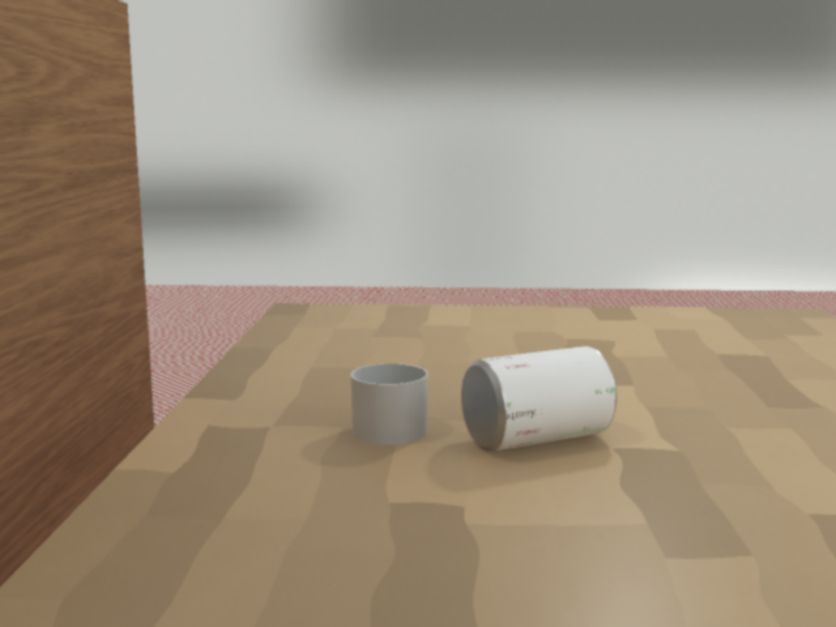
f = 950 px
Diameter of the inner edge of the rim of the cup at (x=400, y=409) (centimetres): 6.2
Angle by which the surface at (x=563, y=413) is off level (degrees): 85
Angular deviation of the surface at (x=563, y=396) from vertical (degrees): 17
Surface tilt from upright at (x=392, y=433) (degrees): 2
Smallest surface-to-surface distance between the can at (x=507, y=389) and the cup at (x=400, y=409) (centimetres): 2.9
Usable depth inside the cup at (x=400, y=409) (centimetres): 4.9
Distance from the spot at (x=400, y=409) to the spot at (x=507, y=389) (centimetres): 9.6
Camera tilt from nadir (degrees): 78
